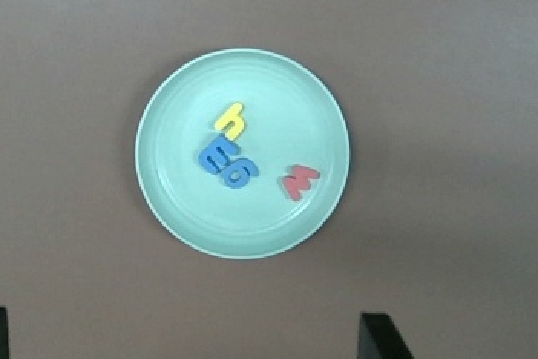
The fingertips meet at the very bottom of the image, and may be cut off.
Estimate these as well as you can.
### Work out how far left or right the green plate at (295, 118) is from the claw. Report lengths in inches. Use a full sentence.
The left/right displacement of the green plate at (295, 118) relative to the tool tip is 3.1 inches right.

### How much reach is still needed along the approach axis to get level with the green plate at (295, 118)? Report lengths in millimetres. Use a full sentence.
Depth-wise, along the approach, the green plate at (295, 118) lies in front of the fingers by 411 millimetres.

